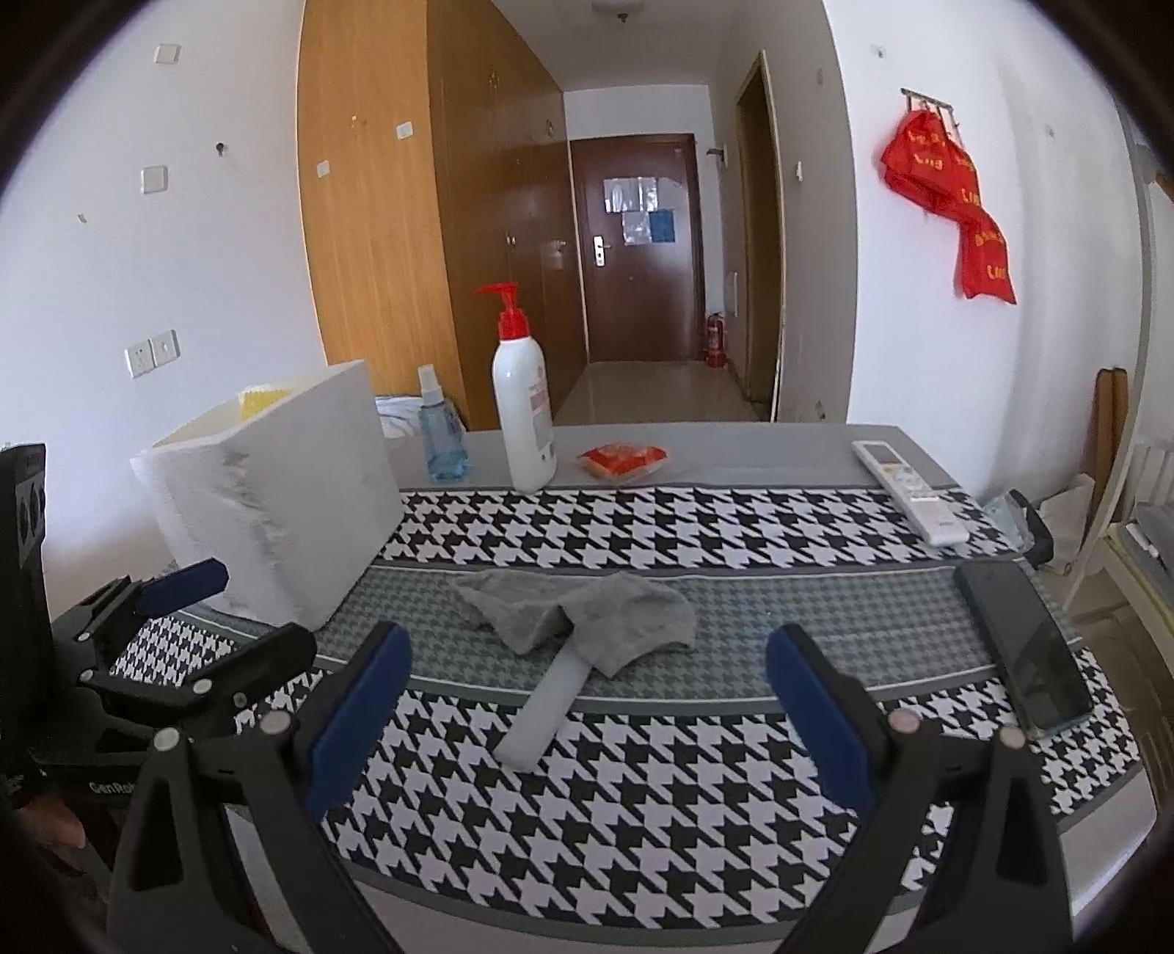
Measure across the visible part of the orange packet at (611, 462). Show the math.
Actual span ≈ 8.1 cm
Endpoints: (581, 462), (661, 462)
Apparent span = 661 - 581 = 80 px
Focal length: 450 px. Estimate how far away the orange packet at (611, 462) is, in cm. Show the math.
Depth = focal length × actual span / apparent span = 450 × 8.1 / 80 = 45.6 cm
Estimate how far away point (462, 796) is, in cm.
18.3
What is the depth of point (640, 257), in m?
3.35
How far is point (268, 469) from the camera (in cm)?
23.8
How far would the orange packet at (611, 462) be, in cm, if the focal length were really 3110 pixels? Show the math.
Depth = focal length × actual span / apparent span = 3110 × 8.1 / 80 = 314.9 cm
